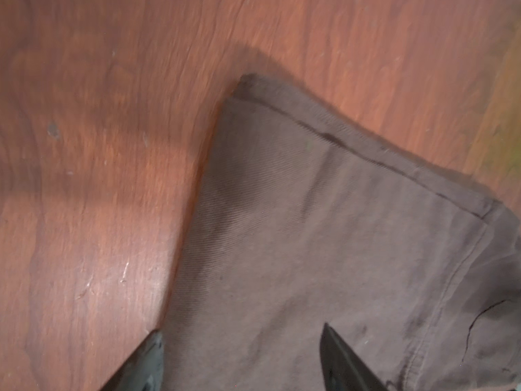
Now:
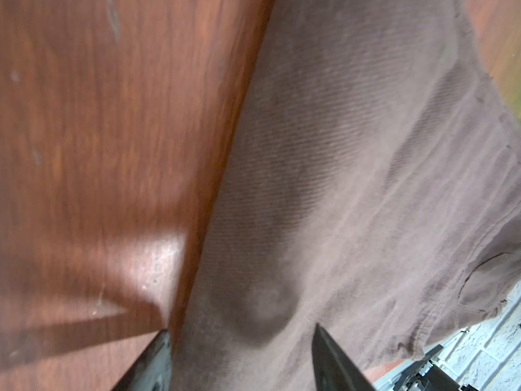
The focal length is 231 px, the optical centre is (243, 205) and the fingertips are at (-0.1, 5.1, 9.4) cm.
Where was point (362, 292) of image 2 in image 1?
[315, 304]
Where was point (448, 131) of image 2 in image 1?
[353, 184]
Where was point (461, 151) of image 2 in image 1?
[376, 197]
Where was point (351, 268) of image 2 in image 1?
[298, 280]
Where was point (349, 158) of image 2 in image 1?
[255, 197]
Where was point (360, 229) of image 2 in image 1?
[294, 248]
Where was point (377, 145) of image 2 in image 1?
[271, 190]
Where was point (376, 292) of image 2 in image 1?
[331, 308]
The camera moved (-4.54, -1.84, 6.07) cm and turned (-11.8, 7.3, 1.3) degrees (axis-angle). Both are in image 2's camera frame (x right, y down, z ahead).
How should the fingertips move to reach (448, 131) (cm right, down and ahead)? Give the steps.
Same point in image 1: (353, 184)
Lens distortion: small
Corrected for the turn = (353, 184) rotated by (11.8, -7.3, -1.3) degrees = (321, 135)
Shift in x = 321 - 448 = -127 px
Pixels from centre = 321 - 243 = 78 px
Depth = (focal length * move right - pixels from centre * move ahead) / shift = (231 * (-4.54) - 78 * 6.07) / (-127) = (-1048.74 - 473.46) / (-127) = -1522.2 / (-127) = 12.0 cm
Right of the camera: about 10.7 cm
Down from the camera: about -3.6 cm
Offset = (right, down, depth) - fingertips = (10.7, -3.6, 12.0) - (-0.1, 5.1, 9.4) = (10.8, -8.7, 2.6) cm
Between the fingers? no
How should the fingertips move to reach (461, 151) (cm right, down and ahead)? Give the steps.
Same point in image 1: (376, 197)
Lens distortion: small
Corrected for the turn = (376, 197) rotated by (11.8, -7.3, -1.3) degrees = (342, 148)
Shift in x = 342 - 461 = -119 px
Pixels from centre = 342 - 243 = 99 px
Depth = (focal length * move right - pixels from centre * move ahead) / shift = (231 * (-4.54) - 99 * 6.07) / (-119) = (-1048.74 - 600.93) / (-119) = -1649.67 / (-119) = 13.9 cm
Right of the camera: about 13.2 cm
Down from the camera: about -3.1 cm
Offset = (right, down, depth) - fingertips = (13.2, -3.1, 13.9) - (-0.1, 5.1, 9.4) = (13.3, -8.2, 4.5) cm
Between the fingers? no
